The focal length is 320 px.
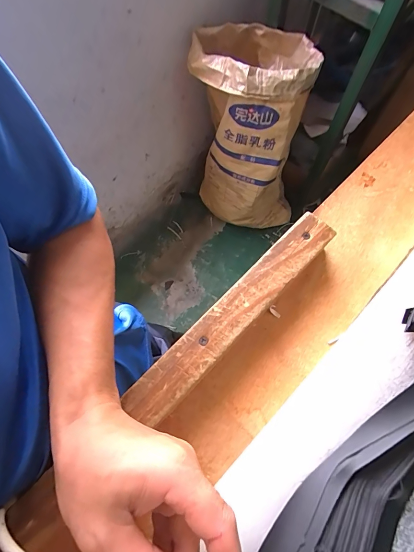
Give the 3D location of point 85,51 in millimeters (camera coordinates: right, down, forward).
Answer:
(-286, -528, 751)

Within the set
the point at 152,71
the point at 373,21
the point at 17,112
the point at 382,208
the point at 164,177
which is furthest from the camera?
the point at 164,177

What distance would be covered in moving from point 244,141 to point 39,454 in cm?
98.4

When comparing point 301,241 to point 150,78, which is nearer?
point 301,241

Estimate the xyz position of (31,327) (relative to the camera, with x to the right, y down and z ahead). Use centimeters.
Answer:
(-13.9, 4.1, 25.2)

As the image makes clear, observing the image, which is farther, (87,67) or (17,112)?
(87,67)

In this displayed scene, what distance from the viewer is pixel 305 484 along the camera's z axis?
0.245m

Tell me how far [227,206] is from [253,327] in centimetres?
105.1

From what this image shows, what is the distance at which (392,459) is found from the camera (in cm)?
24.6

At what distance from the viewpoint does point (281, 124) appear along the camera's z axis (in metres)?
0.967

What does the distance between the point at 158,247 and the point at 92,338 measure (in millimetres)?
1231

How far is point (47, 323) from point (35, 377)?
0.042 m

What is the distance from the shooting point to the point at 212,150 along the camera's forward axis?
44.93 inches

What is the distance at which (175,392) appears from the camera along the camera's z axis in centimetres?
27.7

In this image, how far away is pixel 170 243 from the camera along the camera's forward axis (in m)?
1.457

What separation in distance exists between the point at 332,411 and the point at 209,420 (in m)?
0.112

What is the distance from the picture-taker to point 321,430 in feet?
0.863

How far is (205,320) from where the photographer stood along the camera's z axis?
297mm

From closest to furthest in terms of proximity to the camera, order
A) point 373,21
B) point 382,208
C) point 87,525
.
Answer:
point 87,525 → point 382,208 → point 373,21

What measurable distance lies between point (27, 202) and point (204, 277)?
1.176m

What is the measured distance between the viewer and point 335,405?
0.272 metres

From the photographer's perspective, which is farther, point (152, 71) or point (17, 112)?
point (152, 71)

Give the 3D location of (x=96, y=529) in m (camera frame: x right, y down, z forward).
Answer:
(-0.061, 0.139, 0.174)
